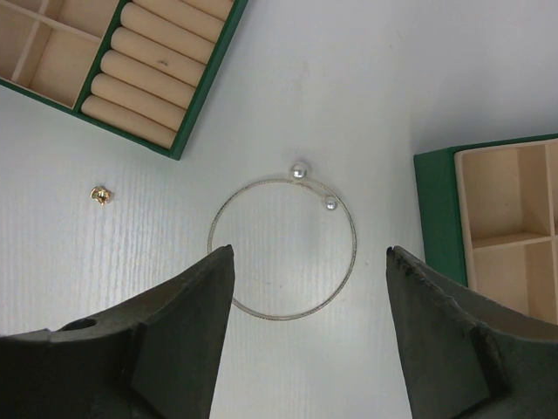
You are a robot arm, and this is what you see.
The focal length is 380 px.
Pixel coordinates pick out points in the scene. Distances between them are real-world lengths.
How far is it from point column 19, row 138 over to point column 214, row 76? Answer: A string stretched from point column 19, row 138 to point column 214, row 76 would measure 5.6 in.
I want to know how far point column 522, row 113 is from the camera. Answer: The distance between the lens and point column 522, row 113 is 11.5 in.
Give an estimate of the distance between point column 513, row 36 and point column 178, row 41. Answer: The distance of point column 513, row 36 from point column 178, row 41 is about 10.3 in.
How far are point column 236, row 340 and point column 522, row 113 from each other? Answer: Point column 236, row 340 and point column 522, row 113 are 11.5 in apart.
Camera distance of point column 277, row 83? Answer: Along the camera's viewing axis, point column 277, row 83 is 11.1 in out.
